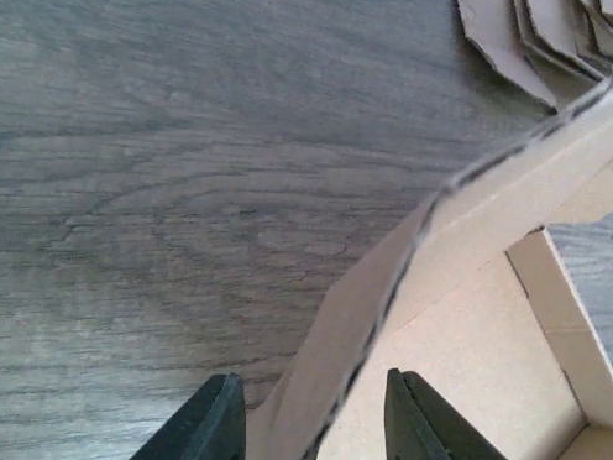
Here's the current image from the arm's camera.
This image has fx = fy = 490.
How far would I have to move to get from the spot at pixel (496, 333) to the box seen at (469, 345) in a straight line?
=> 23 mm
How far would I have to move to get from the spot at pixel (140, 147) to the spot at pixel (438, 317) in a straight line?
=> 173 mm
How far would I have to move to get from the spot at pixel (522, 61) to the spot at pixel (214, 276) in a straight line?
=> 255 mm
